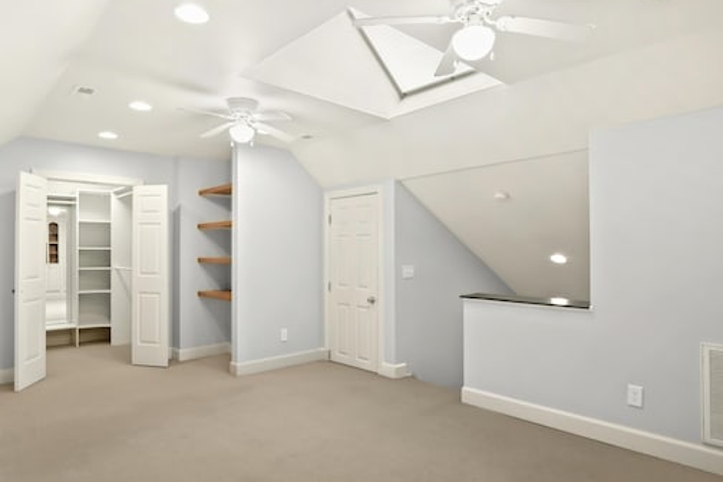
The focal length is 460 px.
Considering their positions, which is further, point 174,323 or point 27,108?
point 174,323

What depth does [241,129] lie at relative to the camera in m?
3.80

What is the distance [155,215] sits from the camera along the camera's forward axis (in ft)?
17.9

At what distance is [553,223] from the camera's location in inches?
176

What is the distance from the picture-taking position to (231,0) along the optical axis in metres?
2.38

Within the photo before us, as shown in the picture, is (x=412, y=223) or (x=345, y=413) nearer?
(x=345, y=413)

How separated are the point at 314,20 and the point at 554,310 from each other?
8.47 ft

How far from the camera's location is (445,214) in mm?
5189

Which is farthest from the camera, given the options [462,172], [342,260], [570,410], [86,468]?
[342,260]

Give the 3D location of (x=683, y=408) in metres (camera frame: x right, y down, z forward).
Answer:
(1.99, 1.03, 2.87)

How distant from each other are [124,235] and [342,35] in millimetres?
4877

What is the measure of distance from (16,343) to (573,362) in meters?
4.90

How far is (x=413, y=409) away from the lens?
3887 mm

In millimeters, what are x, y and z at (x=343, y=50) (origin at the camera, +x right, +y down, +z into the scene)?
(-138, -1446, 3577)

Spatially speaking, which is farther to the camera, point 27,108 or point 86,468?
point 27,108

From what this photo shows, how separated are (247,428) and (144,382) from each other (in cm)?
186

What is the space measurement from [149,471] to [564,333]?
2.93 metres

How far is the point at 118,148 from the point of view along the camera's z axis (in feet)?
18.3

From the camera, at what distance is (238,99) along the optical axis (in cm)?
381

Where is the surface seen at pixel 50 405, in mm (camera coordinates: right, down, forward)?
(-2692, 1425, 3961)

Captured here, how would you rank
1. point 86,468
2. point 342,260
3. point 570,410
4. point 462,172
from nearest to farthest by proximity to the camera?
1. point 86,468
2. point 570,410
3. point 462,172
4. point 342,260

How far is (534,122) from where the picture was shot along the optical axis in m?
3.53

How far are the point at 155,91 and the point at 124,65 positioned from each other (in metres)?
0.48
